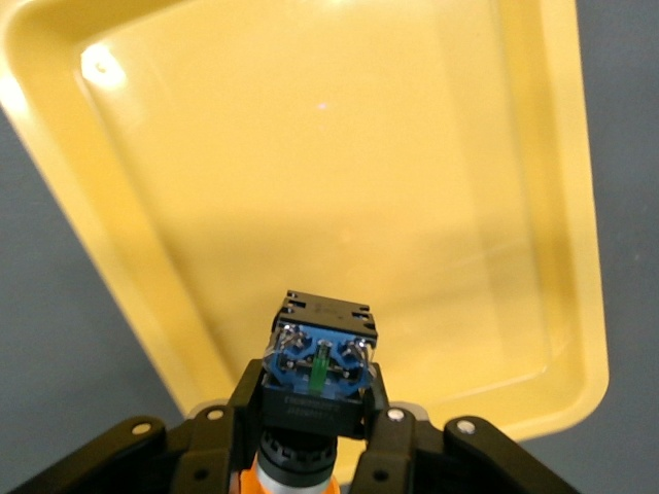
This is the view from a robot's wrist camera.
What distance separates the yellow-capped button at x=314, y=386 from the camera? No need to be exact.

13 cm

From this vantage point, how far off is the yellow tray at x=98, y=64? No need to be exact.

21 cm

Using depth, how far is the yellow tray at x=98, y=64 from the yellow-capped button at x=314, y=386? No need to be exact.

20 cm

checking depth order, pixel x=473, y=124 or pixel x=474, y=430 nearer the camera?

pixel x=474, y=430

How far off is pixel x=144, y=244 from whoever took this picture? No need to be exact.

23 cm

For this image, determine the depth of pixel x=290, y=329. No need to be exact.

13 cm

Pixel x=144, y=244 is how far from pixel x=473, y=124? No need to be exact.

20 cm

